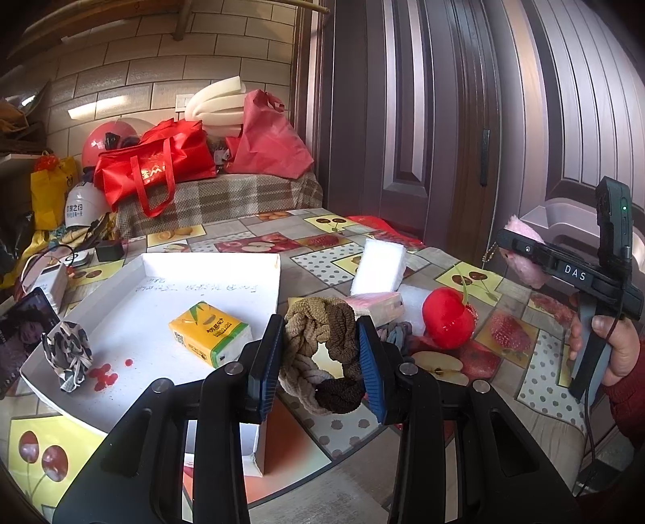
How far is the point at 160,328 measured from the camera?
0.795ft

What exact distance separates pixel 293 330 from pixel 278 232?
0.509 m

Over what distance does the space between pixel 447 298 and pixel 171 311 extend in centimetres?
32.7

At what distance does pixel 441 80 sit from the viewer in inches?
22.47

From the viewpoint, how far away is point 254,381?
7.1 centimetres

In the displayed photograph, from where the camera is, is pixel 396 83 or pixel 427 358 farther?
pixel 396 83

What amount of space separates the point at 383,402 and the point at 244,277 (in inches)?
12.93

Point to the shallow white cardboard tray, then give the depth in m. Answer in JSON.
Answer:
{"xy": [161, 290], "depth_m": 0.320}

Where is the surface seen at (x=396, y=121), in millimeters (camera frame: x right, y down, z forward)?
(291, -538, 793)

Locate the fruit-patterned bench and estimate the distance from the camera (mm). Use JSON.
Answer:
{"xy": [504, 363], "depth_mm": 205}

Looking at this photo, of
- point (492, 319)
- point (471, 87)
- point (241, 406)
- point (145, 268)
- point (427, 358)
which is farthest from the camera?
point (471, 87)

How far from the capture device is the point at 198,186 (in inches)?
27.33

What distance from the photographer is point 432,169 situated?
0.717m

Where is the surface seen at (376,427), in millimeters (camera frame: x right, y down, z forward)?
(44, 128, 159)

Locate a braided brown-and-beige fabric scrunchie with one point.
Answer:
(323, 355)

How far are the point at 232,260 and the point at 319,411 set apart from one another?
297 millimetres

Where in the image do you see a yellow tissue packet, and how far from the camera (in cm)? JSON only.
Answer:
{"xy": [210, 333], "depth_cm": 20.8}

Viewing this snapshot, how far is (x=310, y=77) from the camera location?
0.836 meters

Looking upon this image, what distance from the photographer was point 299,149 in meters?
0.792

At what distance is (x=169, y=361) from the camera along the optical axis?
0.199 metres

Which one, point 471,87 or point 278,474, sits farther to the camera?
point 471,87
